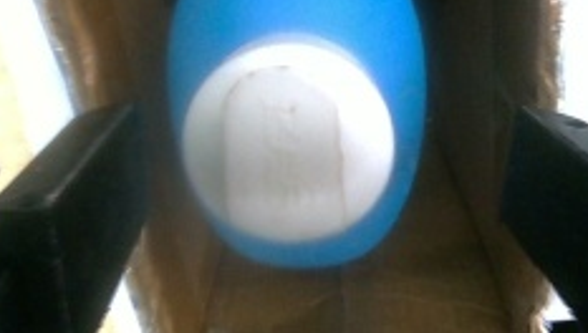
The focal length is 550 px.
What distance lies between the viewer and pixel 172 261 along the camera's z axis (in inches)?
5.91

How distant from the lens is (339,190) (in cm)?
8.5

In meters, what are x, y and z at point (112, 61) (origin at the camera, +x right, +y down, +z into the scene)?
(-0.042, -0.024, 0.122)

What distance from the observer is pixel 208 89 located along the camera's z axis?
82mm

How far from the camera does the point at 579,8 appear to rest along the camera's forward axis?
25.3cm

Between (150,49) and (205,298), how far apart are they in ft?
0.260

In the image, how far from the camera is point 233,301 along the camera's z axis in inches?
6.95

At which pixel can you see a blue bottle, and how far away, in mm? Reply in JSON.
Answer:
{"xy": [299, 89], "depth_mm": 78}

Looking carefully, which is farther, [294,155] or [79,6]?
[79,6]

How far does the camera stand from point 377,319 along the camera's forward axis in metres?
0.158

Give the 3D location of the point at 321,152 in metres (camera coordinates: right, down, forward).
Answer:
(0.004, -0.002, 0.082)

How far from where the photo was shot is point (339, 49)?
8.3 centimetres

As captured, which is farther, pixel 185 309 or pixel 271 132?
pixel 185 309

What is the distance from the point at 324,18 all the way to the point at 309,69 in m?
0.018

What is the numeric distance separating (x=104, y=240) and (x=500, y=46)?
0.096m

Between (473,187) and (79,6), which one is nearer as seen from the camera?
(79,6)

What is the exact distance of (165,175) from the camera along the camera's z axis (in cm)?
14.9
